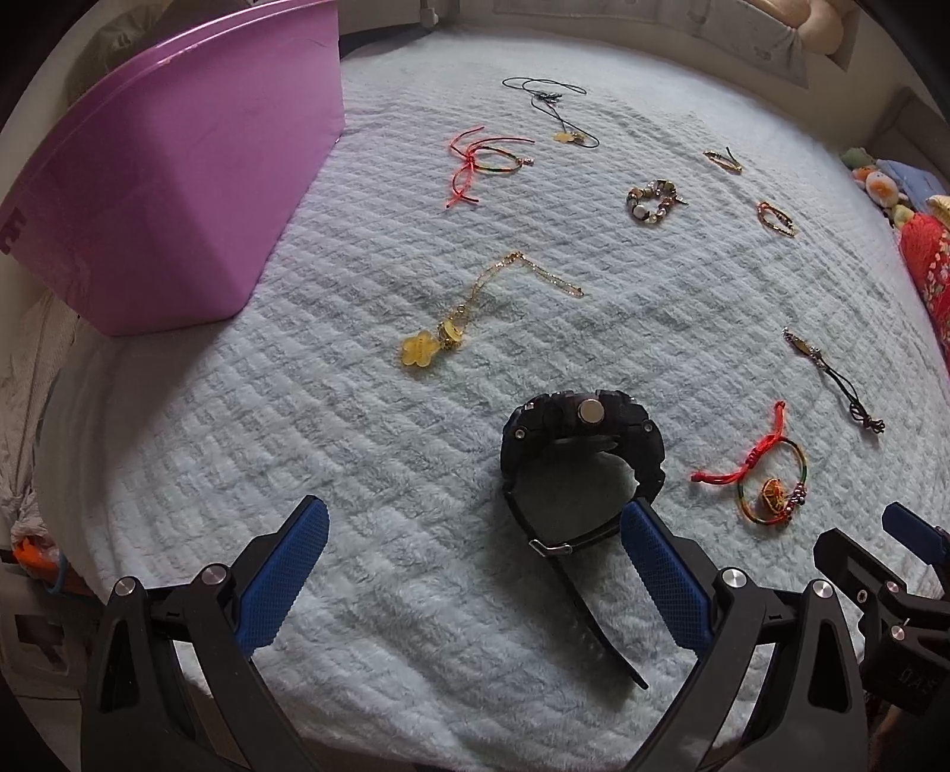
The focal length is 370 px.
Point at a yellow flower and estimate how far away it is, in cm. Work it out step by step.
Position in the image: (425, 348)
Opposite edges: (401, 346), (439, 350)
Size in the image = sqrt((439 - 401)**2 + (350 - 346)**2) = 38 px
Actual size ~ 2.0 cm
Depth = focal length * actual size / size in the image = 370 * 2.0 / 38 = 19.5 cm
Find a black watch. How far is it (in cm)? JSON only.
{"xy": [582, 440], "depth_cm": 13.1}
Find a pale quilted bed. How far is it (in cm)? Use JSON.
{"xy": [357, 475], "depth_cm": 15.7}
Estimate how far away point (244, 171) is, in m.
0.160
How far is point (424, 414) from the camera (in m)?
0.170
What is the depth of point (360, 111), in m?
0.343
